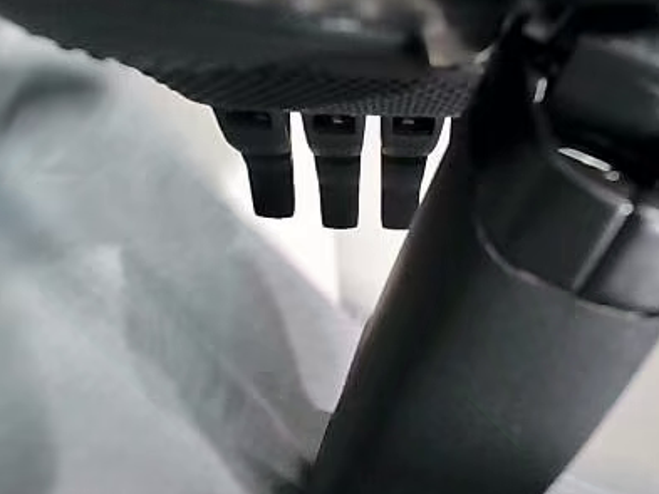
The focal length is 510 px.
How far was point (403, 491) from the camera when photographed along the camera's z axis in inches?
3.25

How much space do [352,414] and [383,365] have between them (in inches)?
0.52

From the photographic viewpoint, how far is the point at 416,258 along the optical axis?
7.0 centimetres

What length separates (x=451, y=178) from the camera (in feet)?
0.212

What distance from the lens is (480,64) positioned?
6.3cm

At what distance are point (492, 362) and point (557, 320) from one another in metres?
0.011

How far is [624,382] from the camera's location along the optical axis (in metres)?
0.064

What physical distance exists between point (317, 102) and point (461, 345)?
0.144 ft

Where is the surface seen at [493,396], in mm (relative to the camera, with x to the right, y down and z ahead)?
(23, 21, 68)

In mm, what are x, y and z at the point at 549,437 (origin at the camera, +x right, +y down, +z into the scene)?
(32, 28, 69)

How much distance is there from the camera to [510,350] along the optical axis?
0.064 metres

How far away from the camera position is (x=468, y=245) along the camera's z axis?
0.203ft

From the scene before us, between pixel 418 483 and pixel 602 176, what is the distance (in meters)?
0.056

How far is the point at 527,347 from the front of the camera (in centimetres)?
6.3

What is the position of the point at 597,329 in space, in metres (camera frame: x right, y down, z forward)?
(0.033, 0.010, 0.060)

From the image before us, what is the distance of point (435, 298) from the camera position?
67mm

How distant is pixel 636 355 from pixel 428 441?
0.107 ft
